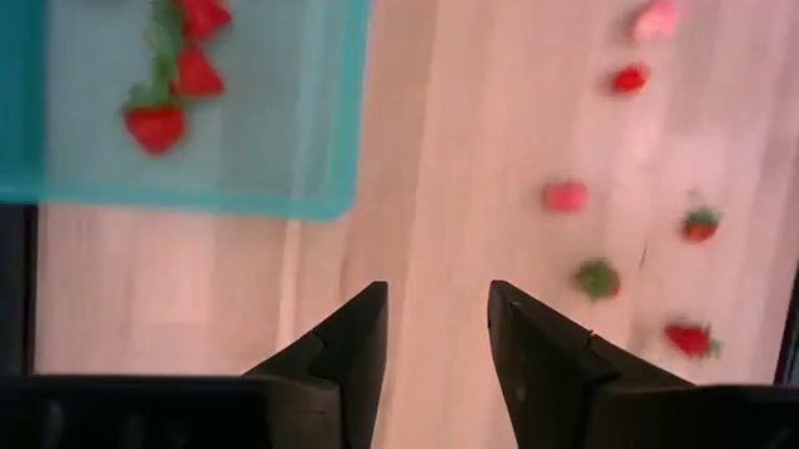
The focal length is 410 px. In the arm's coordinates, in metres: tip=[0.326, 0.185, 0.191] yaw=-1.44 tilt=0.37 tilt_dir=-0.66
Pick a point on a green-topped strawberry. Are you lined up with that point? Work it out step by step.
Green-topped strawberry: at (597, 276)
Where the gripper would land: (347, 230)
Gap right in the image ≈ 0.218 m
Gap up in the image ≈ -0.047 m
Image right, in the arm's axes = (cos(yaw), sin(yaw)) = (cos(-1.44), sin(-1.44)) = (0.130, -0.991)
Image up, in the arm's axes = (-sin(yaw), cos(yaw)) = (0.991, 0.130)
Move = gap right × image right + gap up × image up = 0.218 × (0.130, -0.991) + (-0.047) × (0.991, 0.130) = (-0.018, -0.222) m
Goal = tip + move = (0.326, 0.185) + (-0.018, -0.222) = (0.308, -0.037) m
Distance to move = √((-0.018)² + (-0.222)²) = 0.223 m
Lined up (within 0.02 m)? 0.223 ≥ 0.02, so no
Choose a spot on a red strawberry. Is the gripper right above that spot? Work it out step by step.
Red strawberry: at (154, 124)
Where the gripper would land: (347, 230)
Gap right in the image ≈ -0.117 m
Gap up in the image ≈ 0.069 m
Image right, in the arm's axes = (cos(yaw), sin(yaw)) = (cos(-1.44), sin(-1.44)) = (0.130, -0.991)
Image up, in the arm's axes = (-sin(yaw), cos(yaw)) = (0.991, 0.130)
Move = gap right × image right + gap up × image up = -0.117 × (0.130, -0.991) + 0.069 × (0.991, 0.130) = (0.053, 0.125) m
Goal = tip + move = (0.326, 0.185) + (0.053, 0.125) = (0.379, 0.310) m
Distance to move = √(0.053² + 0.125²) = 0.136 m
Lined up (within 0.02 m)? 0.136 ≥ 0.02, so no
